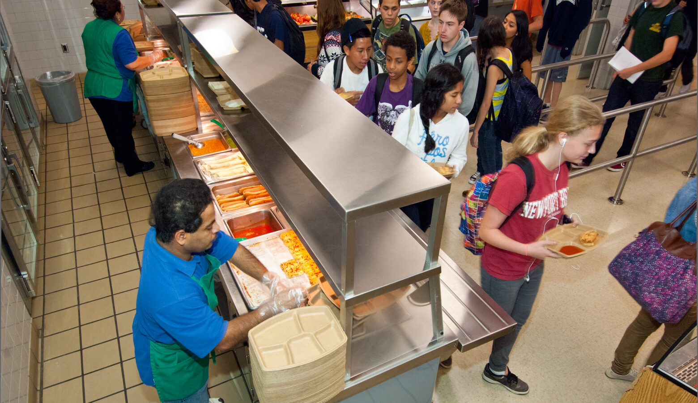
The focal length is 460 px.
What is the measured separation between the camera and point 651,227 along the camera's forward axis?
2.58 metres

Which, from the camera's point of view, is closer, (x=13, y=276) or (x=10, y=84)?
(x=13, y=276)

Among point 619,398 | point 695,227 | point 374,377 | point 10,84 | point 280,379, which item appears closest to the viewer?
point 280,379

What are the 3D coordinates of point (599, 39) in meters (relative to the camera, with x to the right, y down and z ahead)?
(4.39, -2.85, 8.02)

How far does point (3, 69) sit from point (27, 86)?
1.35 m

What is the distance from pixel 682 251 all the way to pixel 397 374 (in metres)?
1.67

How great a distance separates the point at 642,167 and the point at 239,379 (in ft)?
17.1

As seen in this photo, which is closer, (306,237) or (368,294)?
(368,294)

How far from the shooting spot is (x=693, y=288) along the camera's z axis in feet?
8.02

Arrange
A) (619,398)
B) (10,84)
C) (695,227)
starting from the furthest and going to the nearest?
(10,84) → (619,398) → (695,227)

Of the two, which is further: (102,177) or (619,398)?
(102,177)

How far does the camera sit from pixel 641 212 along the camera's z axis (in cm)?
477

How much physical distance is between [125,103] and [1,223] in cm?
222

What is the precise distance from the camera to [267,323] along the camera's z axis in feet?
5.91

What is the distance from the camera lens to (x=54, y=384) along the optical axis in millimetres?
3256

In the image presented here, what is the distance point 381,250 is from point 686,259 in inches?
66.5

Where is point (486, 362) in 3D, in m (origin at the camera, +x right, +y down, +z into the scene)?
(1.00, 1.18, 3.34)

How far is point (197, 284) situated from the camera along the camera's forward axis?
2035 millimetres

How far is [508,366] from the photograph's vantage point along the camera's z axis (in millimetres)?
3314

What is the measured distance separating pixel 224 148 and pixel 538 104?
9.38 ft

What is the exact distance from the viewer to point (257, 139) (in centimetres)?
296

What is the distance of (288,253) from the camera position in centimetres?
287

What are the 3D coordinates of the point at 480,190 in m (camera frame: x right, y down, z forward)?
(0.74, -0.06, 2.58)
